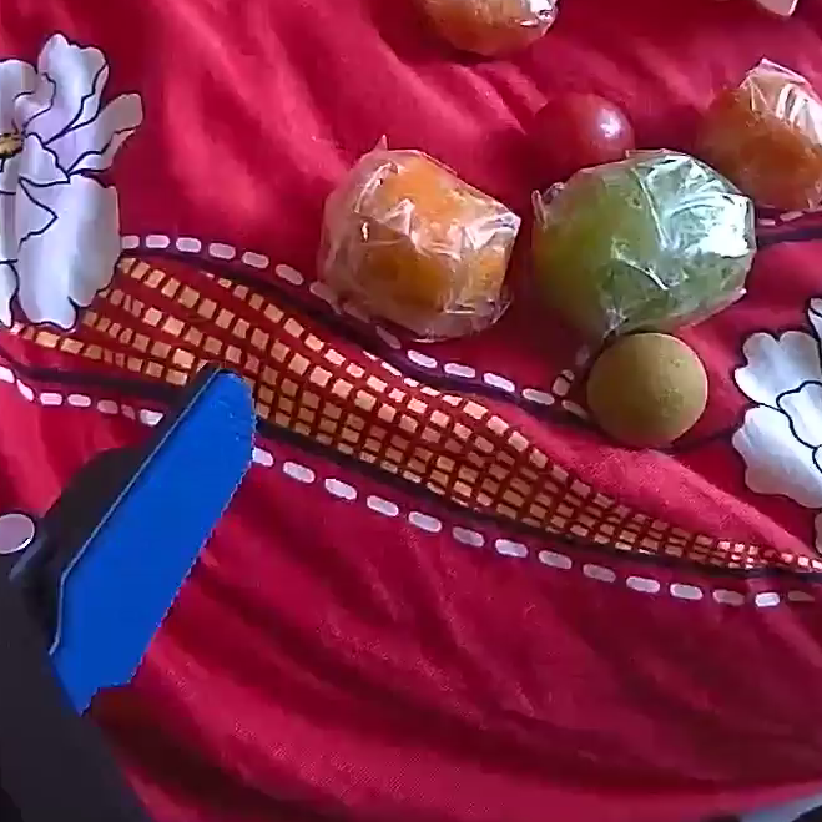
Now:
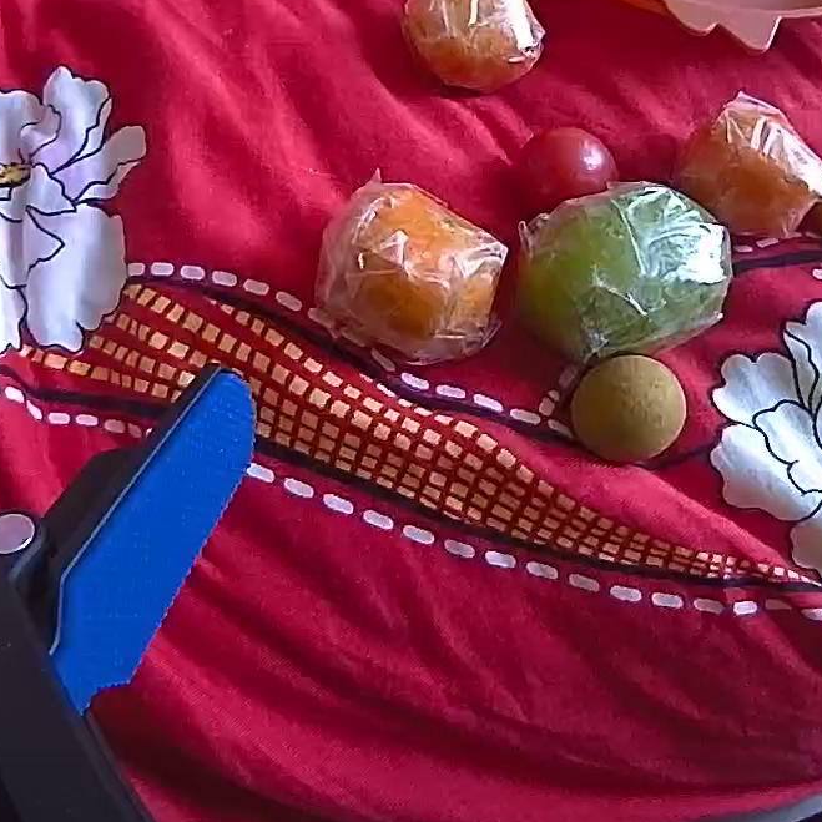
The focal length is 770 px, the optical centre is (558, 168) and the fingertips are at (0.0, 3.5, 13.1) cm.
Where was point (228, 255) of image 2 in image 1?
[227, 226]
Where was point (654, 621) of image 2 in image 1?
[671, 613]
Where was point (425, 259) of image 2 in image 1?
[434, 229]
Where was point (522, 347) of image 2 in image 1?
[535, 323]
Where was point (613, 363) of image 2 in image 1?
[631, 341]
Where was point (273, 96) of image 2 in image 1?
[276, 61]
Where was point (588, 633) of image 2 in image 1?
[602, 625]
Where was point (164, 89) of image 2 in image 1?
[162, 55]
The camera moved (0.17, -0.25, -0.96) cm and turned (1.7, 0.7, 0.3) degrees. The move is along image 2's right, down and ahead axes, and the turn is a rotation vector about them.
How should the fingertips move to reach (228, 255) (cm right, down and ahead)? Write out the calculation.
In image 1: (227, 226)
Lens distortion: too large to triangulate
Depth ≈ 18.2 cm
Right of the camera ≈ -8.4 cm
Down from the camera ≈ 2.2 cm
Offset = (right, down, depth) − fingertips = (-8.4, 2.2, 18.2) − (0.0, 3.5, 13.1) = (-8.4, -1.3, 5.1) cm
If I closed now, would that point be between the fingertips? no
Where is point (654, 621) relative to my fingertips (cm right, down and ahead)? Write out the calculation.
In image 1: (671, 613)
Lens distortion: too large to triangulate
Depth ≈ 15.6 cm
Right of the camera ≈ 2.2 cm
Down from the camera ≈ 10.6 cm
Offset = (right, down, depth) − fingertips = (2.2, 10.6, 15.6) − (0.0, 3.5, 13.1) = (2.2, 7.1, 2.5) cm
If I closed now, would that point be between the fingertips? no
